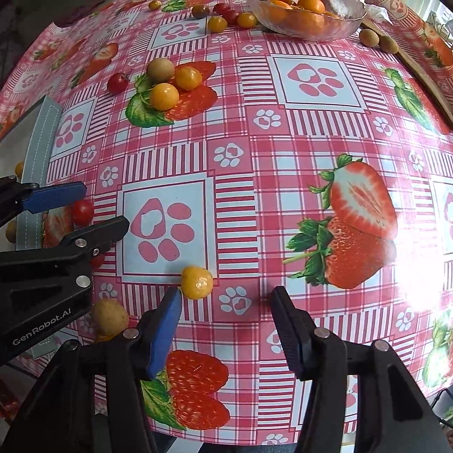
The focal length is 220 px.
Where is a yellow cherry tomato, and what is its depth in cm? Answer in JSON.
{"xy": [196, 283], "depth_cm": 11.8}
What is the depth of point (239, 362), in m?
0.12
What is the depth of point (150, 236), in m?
0.14
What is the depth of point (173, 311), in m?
0.10
